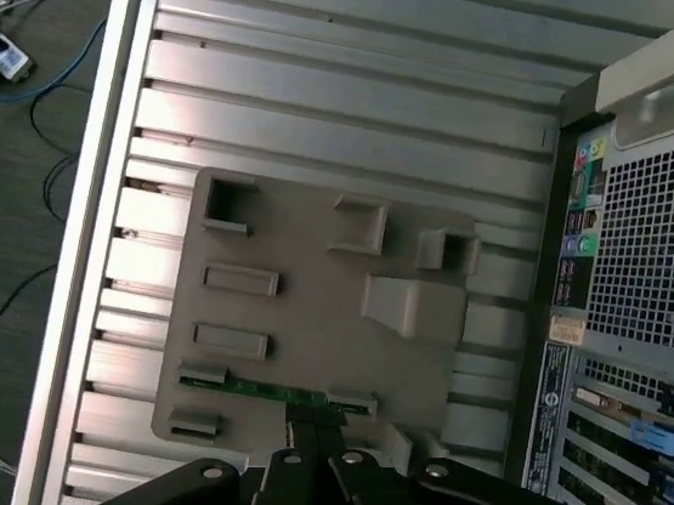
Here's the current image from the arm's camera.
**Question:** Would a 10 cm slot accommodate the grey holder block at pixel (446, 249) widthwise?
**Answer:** yes

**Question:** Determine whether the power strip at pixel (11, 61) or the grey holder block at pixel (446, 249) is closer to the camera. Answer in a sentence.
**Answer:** The nearer to the camera, of the power strip at pixel (11, 61) and the grey holder block at pixel (446, 249), is the grey holder block.

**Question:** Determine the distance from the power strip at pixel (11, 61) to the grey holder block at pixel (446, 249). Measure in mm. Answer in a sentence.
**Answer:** The 3D distance between the power strip at pixel (11, 61) and the grey holder block at pixel (446, 249) comes to 1243 mm.

